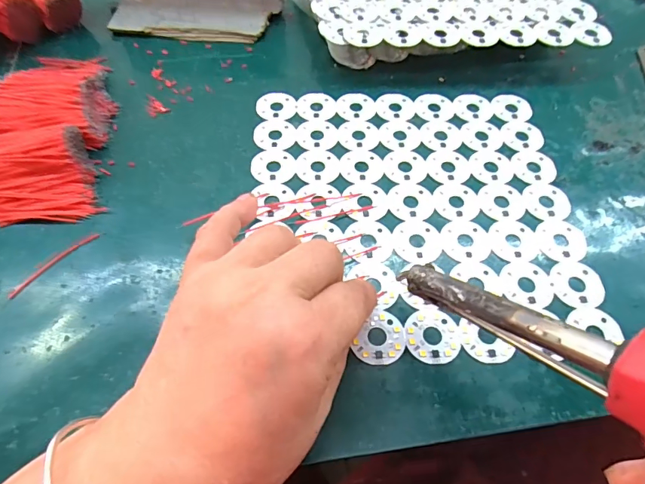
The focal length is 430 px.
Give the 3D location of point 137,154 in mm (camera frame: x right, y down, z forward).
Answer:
(-131, -62, 303)

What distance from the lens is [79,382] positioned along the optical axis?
8.66 inches

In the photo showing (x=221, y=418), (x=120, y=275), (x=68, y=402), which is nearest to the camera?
(x=221, y=418)

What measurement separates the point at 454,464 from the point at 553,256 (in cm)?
18.0

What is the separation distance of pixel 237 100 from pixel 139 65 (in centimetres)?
9.3

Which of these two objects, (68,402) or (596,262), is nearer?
(68,402)

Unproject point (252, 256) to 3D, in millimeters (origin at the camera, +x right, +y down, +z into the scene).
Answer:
(-30, 6, 187)

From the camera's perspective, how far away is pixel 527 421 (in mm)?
214

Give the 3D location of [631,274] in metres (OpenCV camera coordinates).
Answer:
(0.188, 0.020, 0.261)

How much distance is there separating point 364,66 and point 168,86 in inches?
6.34

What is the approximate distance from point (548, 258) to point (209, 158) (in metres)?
0.23

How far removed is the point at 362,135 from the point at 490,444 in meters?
0.26

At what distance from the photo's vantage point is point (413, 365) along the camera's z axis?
22.7 cm

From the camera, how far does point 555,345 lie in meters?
0.16

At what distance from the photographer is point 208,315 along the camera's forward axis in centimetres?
16.5

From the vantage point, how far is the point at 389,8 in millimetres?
354

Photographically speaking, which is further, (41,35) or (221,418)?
(41,35)

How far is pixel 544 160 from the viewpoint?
30.8 cm

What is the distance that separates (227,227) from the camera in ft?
0.69

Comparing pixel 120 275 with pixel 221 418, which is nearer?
pixel 221 418

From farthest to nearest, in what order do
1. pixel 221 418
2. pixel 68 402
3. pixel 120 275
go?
1. pixel 120 275
2. pixel 68 402
3. pixel 221 418

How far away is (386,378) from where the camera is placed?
22.3cm

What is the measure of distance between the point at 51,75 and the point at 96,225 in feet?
0.46
